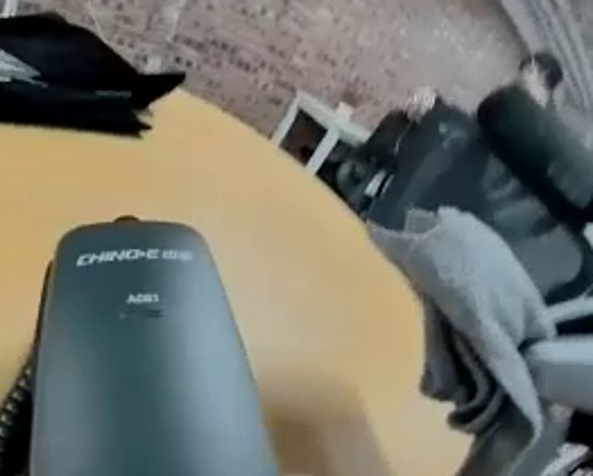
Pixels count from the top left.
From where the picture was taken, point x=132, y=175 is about 27.3 cm away.
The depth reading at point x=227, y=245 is 27.1 cm.
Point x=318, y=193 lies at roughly 54.8 cm from the camera.
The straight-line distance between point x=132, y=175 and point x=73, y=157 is 5.3 cm.
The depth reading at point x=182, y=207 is 27.7 cm.
